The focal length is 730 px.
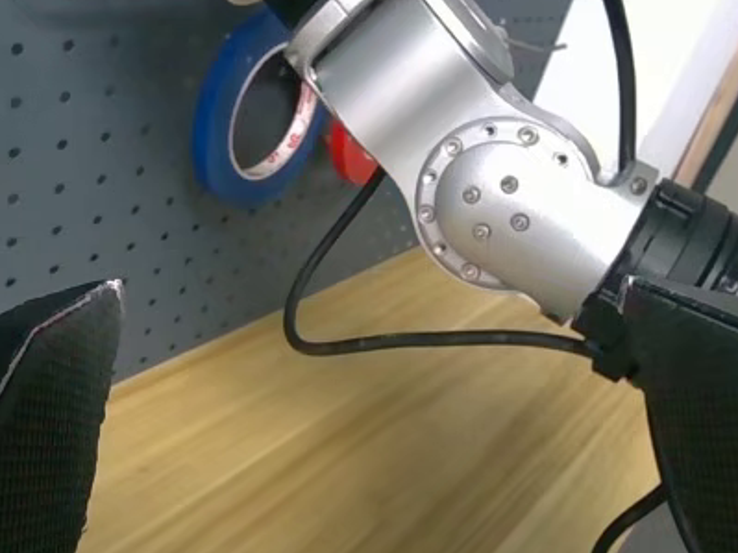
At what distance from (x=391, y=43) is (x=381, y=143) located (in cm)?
3.3

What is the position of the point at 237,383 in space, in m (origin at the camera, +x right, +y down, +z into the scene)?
(-0.088, 0.071, 0.486)

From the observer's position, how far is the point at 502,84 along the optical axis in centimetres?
23.9

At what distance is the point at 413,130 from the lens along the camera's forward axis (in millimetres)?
240

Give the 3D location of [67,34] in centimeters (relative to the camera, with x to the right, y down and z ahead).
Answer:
(-13.4, -10.8, 31.0)

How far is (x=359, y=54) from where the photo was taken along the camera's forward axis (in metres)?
0.235

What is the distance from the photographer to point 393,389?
0.537 metres

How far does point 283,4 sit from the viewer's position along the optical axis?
0.235 metres

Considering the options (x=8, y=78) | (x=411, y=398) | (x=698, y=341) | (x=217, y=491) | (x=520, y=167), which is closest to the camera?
(x=698, y=341)

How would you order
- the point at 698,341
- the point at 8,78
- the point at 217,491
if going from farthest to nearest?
1. the point at 217,491
2. the point at 8,78
3. the point at 698,341

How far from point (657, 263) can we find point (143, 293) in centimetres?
31.9

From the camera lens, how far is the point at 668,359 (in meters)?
0.097

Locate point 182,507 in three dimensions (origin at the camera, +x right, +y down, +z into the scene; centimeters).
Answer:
(-10.5, 13.0, 40.7)

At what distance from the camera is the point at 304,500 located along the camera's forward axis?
43.7 centimetres

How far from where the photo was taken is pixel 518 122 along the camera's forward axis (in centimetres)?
23.2

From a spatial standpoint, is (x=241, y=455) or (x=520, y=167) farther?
(x=241, y=455)

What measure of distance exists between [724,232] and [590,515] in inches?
12.63

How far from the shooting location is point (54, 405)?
0.255 ft

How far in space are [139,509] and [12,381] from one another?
14.25 inches

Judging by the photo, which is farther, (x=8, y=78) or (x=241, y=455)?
(x=241, y=455)

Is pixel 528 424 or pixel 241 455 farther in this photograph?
pixel 528 424

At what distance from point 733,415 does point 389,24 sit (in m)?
0.179

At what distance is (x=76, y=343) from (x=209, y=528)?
0.346 m
